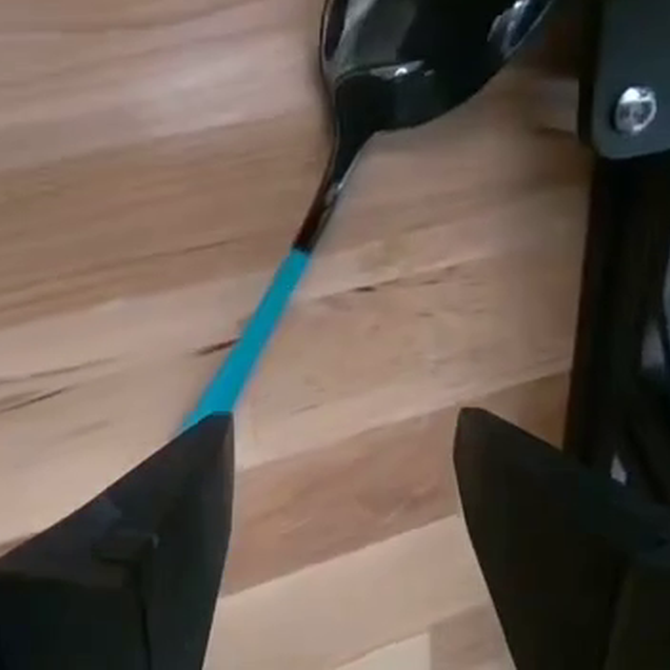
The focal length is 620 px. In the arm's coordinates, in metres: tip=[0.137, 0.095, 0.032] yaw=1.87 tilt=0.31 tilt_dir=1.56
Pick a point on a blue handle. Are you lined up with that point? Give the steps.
Blue handle: pixel (257, 337)
Where the gripper would land: (274, 327)
Error right in the image: about -0.004 m
Error up in the image: about -0.003 m
Image right, in the arm's axes = (cos(yaw), sin(yaw)) = (cos(1.87), sin(1.87)) = (-0.295, 0.956)
Image up, in the arm's axes = (-sin(yaw), cos(yaw)) = (-0.956, -0.295)
Move = error right * image right + error up * image up = -0.004 * (-0.295, 0.956) + (-0.003) * (-0.956, -0.295) = (0.004, -0.003) m
Target = tip + move = (0.137, 0.095) + (0.004, -0.003) = (0.141, 0.092) m
Length of the move = sqrt(0.004^2 + (-0.003)^2) = 0.005 m
Lined up (within 0.02 m)? 0.005 < 0.02, so yes
